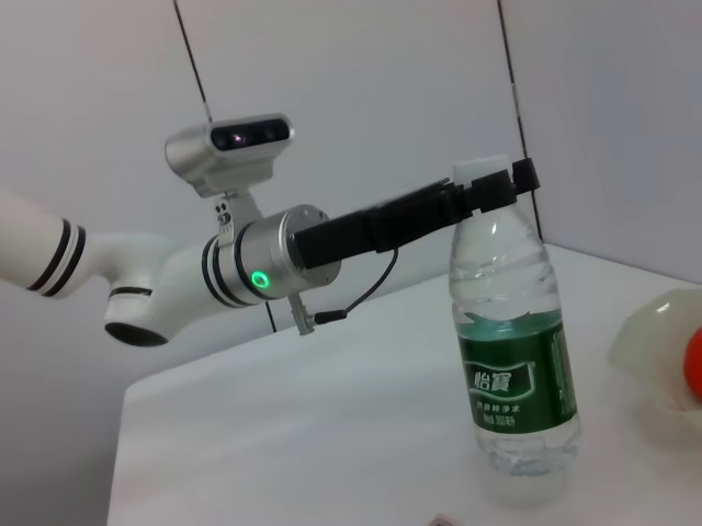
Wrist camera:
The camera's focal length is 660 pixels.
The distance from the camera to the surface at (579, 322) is 67.5 centimetres.
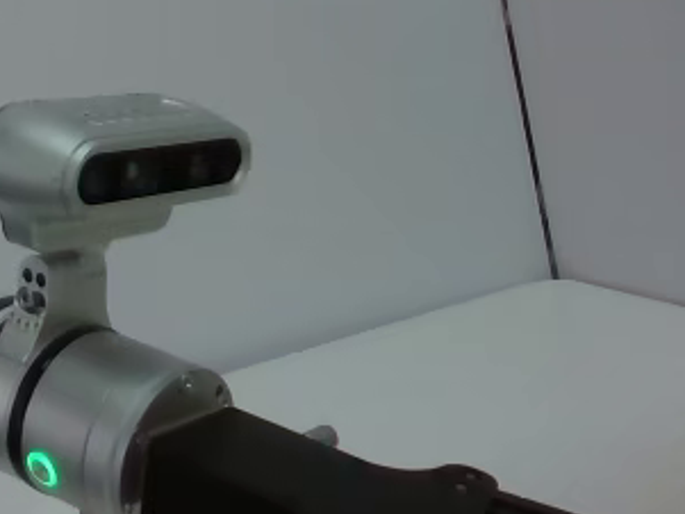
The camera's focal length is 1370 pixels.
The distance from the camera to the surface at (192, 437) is 43.1 centimetres.
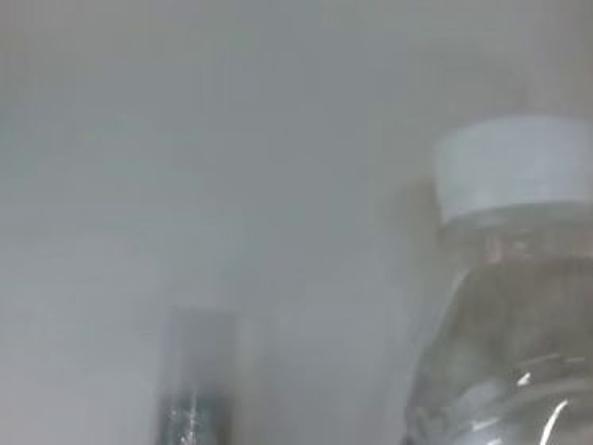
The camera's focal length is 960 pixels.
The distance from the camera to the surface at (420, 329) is 20.4 centimetres.
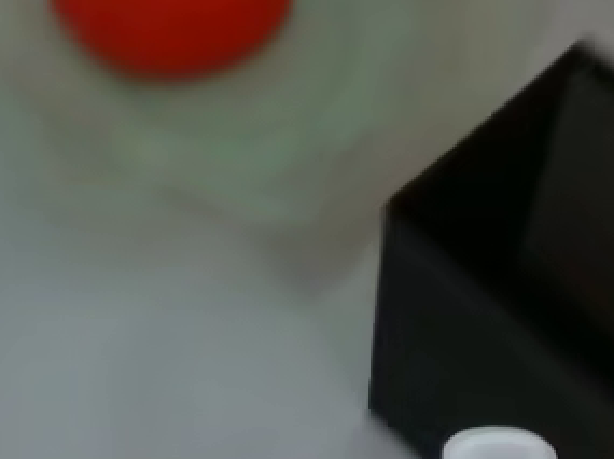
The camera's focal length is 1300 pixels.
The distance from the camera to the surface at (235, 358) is 41.4 centimetres.
